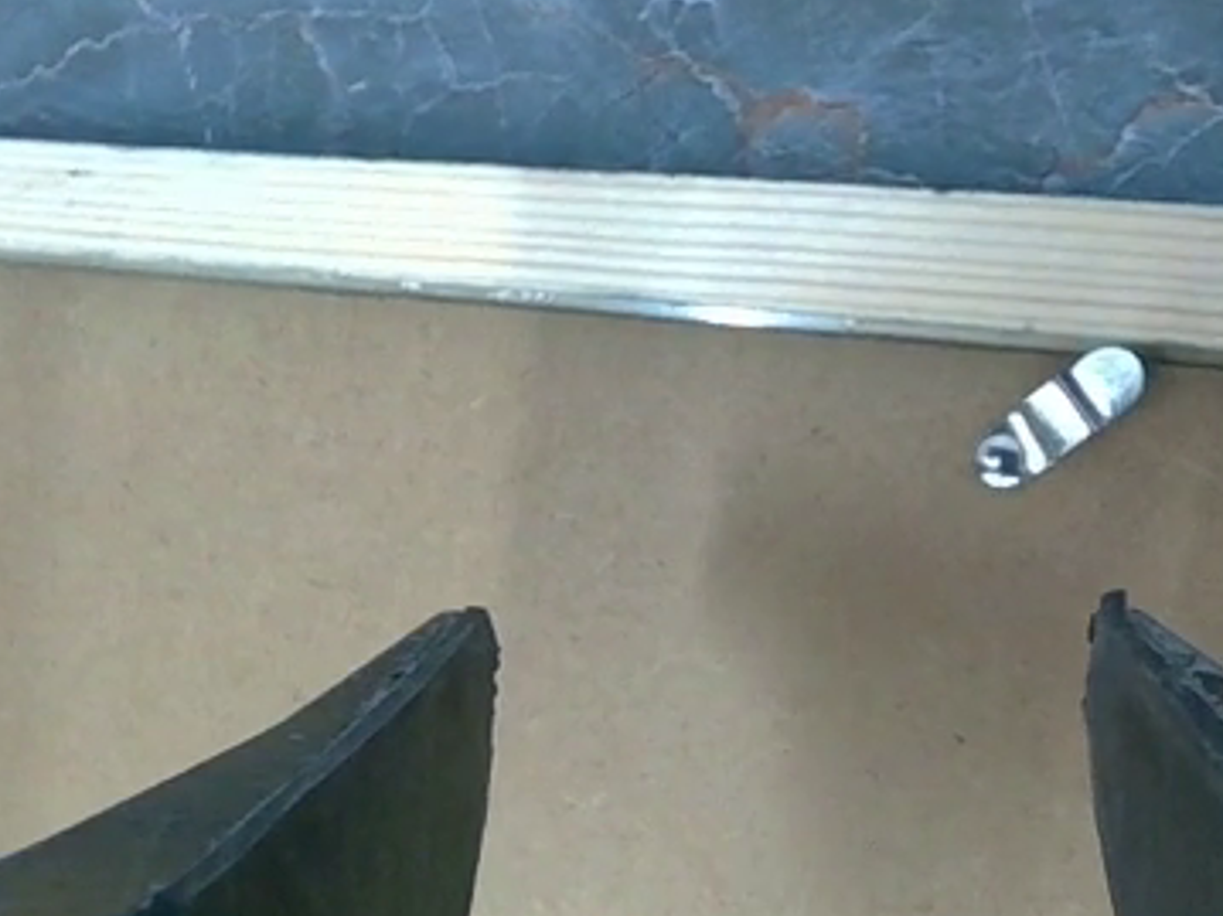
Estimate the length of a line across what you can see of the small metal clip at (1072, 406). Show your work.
True size ≈ 2.3 cm
Edge pixels: (978, 476), (1140, 357)
Size in the image = √((1140 - 978)² + (476 - 357)²) = 201 px
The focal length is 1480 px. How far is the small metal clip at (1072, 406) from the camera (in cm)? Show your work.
Depth = focal length × true size / size in the image = 1480 × 2.3 / 201 = 16.9 cm
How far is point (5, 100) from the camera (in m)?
0.220
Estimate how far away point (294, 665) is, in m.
0.205
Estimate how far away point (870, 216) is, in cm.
17.8
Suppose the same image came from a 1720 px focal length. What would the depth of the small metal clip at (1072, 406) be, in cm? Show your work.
Depth = focal length × true size / size in the image = 1720 × 2.3 / 201 = 19.7 cm
